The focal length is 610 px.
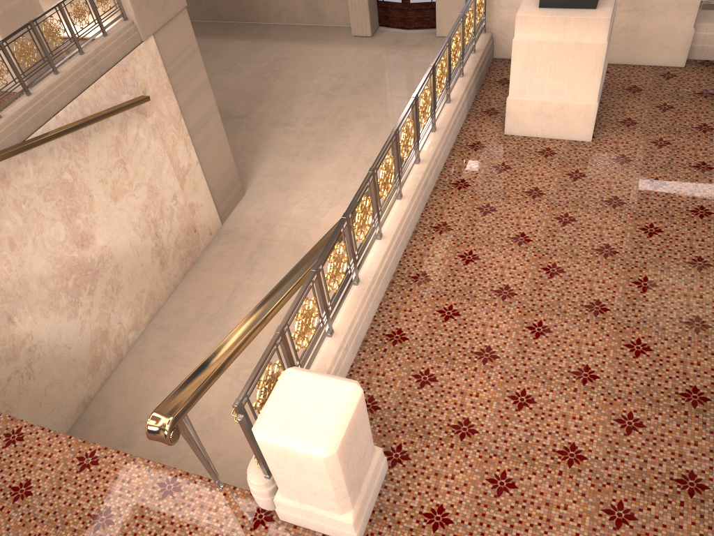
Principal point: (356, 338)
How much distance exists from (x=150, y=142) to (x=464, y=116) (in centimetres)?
438

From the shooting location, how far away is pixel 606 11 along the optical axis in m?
4.34

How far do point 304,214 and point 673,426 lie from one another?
7321 mm

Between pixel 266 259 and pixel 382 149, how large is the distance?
545 centimetres

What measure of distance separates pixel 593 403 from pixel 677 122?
9.69ft

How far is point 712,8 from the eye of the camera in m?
11.3

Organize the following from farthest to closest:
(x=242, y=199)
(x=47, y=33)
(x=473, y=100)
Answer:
(x=242, y=199)
(x=47, y=33)
(x=473, y=100)

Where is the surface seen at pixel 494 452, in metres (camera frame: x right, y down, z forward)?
(0.73, 0.61, 3.27)

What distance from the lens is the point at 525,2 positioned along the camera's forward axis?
181 inches

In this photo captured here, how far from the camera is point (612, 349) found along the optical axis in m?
3.61

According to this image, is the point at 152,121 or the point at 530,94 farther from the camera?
the point at 152,121

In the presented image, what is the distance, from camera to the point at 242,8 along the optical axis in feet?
48.1

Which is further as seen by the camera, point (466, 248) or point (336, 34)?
point (336, 34)

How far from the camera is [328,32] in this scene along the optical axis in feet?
45.8

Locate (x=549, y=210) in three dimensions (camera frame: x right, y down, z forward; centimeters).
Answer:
(141, -93, 449)

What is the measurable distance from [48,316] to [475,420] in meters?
5.39

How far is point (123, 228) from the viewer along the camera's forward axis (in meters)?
7.69

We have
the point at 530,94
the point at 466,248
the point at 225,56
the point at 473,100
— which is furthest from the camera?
the point at 225,56

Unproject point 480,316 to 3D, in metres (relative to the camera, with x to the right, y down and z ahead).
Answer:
(0.78, -0.14, 3.90)

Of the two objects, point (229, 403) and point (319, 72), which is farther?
point (319, 72)

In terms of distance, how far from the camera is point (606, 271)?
4.02 metres

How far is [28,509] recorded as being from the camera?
3388 millimetres

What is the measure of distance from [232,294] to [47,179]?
2.88m
